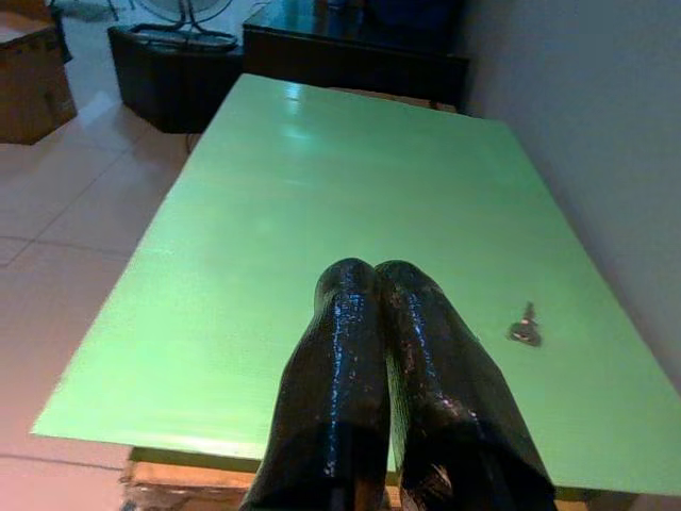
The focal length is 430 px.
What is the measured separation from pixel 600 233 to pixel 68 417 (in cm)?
50.6

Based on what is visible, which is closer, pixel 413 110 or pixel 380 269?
pixel 380 269

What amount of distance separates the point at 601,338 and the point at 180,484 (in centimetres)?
34.6

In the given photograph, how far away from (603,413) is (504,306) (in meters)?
0.108

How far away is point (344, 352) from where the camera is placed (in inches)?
2.50

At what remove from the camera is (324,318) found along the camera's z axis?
0.073 m

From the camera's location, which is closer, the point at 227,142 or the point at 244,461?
the point at 244,461

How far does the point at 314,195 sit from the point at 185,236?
144 millimetres

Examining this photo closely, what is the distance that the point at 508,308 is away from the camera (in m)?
0.377

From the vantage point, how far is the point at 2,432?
74.3 centimetres

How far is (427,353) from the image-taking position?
65 mm

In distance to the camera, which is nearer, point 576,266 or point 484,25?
point 576,266

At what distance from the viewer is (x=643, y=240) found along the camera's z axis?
1.330 feet

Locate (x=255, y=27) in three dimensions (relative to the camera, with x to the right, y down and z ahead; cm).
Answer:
(-19.3, -50.0, 95.8)

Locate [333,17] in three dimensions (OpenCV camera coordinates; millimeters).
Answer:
(-23, -607, 1117)

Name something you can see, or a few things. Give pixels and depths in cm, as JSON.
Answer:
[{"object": "keys", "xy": [524, 329], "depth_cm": 36.0}]

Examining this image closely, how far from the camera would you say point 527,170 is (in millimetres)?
589

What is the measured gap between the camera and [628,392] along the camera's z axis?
0.328m
